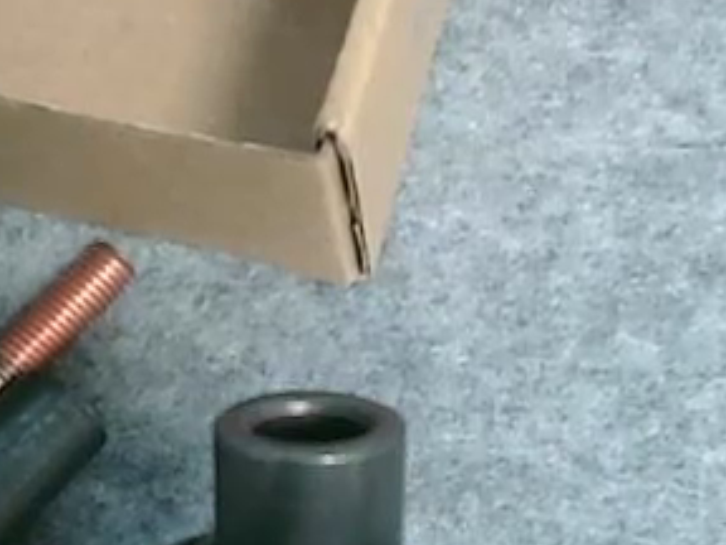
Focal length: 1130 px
(1) Estimate depth: the point at (x=452, y=357). Report lengths in mm. Leave out the unit.
Solution: 196
(2) i need the depth for the point at (x=465, y=324)
Report lengths in mm. Leave out the unit.
Solution: 198
(3) Give an estimate of the distance between the point at (x=616, y=488) and the point at (x=323, y=384). Report lengths in mm. Leave out the unit.
Solution: 52
(4) Are the camera and the point at (x=616, y=488) less than 330 millimetres apart? Write 1 for yes and 0 for no.
Solution: 1
(5) Does the point at (x=323, y=384) lie beyond 110 millimetres of the camera? Write 1 for yes and 0 for no.
Solution: 1
(6) If I'm looking through this camera, how far away is the point at (x=611, y=536) in mm? Leave out the unit.
Solution: 184
(7) What's the straight distance from the point at (x=452, y=357) over to the point at (x=533, y=445) in mm? Leave out the unit.
Solution: 21
(8) What's the 3D distance the point at (x=611, y=536) to the point at (x=465, y=324) in mm? Leave out the unit.
Solution: 44
